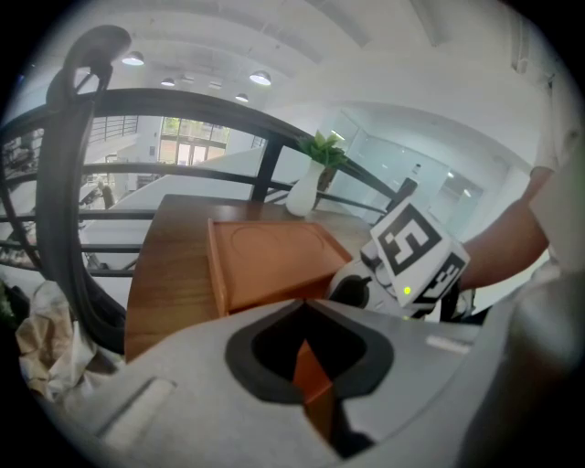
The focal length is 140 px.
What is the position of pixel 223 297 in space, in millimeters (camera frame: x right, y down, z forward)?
(-77, 67, 121)

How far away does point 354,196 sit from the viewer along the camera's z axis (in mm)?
4205

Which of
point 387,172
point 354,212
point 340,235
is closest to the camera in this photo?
point 340,235

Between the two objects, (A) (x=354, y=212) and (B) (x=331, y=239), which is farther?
(A) (x=354, y=212)

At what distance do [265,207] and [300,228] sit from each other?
0.714 ft

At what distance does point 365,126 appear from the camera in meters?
3.314

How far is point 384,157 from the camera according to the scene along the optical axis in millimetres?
3349

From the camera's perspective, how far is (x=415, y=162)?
2.697 m

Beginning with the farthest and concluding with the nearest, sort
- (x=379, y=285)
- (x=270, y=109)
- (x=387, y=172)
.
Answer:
(x=270, y=109) > (x=387, y=172) > (x=379, y=285)

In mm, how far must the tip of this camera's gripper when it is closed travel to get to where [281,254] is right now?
114

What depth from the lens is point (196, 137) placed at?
15.989ft

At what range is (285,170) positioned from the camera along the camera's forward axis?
7.179 feet

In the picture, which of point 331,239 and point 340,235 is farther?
point 340,235

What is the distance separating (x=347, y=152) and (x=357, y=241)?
14.387 ft

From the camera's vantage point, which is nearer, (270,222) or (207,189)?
(270,222)

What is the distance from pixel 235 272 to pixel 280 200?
7.727 ft

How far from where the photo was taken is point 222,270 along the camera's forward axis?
14.8 cm

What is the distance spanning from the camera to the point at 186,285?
16.6 cm

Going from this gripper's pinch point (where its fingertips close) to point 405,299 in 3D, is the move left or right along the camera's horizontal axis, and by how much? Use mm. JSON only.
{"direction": "right", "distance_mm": 76}

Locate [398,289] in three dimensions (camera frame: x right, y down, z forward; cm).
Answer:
(8.4, 4.9, 9.7)

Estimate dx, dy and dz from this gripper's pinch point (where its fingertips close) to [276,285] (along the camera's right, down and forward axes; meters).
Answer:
(-0.037, 0.016, 0.058)

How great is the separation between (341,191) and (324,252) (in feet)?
15.533

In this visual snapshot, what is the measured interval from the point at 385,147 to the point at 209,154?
25.130 ft

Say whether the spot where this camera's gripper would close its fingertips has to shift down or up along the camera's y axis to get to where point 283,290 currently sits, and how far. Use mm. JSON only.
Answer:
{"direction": "down", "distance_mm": 21}

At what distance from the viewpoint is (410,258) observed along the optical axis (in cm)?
9.8

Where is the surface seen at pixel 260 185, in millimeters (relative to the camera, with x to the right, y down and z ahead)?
(-155, -187, 527)

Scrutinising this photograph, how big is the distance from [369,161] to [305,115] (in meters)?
2.328
